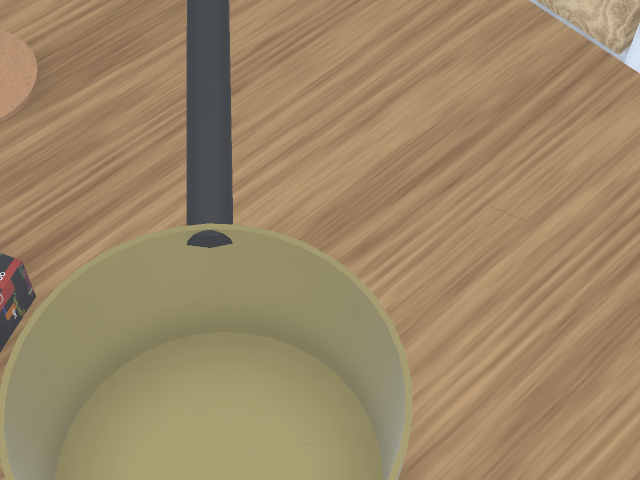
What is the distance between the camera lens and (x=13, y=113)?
2.056 feet

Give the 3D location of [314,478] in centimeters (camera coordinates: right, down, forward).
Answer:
(-0.3, 11.6, 49.5)

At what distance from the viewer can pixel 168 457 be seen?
1.640 ft

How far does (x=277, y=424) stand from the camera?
51.1cm

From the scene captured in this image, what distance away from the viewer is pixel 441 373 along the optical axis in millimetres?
534

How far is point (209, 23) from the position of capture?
0.513 metres

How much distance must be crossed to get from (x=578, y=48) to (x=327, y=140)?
184 millimetres

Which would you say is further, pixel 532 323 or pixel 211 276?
pixel 532 323

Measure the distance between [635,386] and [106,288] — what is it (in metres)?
0.275

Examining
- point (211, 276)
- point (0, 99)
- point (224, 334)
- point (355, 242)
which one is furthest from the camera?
point (0, 99)

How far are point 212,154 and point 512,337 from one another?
191 mm

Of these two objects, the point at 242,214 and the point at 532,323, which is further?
the point at 242,214

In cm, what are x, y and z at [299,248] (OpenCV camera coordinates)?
(-0.9, 0.4, 46.4)

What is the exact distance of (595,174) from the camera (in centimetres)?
61.1

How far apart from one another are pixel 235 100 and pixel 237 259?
181 millimetres

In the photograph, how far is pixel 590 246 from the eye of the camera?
22.90 inches

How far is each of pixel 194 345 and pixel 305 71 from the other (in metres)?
0.209

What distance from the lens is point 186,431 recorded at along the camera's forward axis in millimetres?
508

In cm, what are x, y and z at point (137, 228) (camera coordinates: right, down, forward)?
(-10.4, -0.7, 58.2)

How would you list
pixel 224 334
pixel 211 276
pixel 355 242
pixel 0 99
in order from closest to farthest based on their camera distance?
pixel 211 276
pixel 224 334
pixel 355 242
pixel 0 99

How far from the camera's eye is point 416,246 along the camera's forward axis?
22.79 inches

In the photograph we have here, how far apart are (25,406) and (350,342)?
0.498 feet
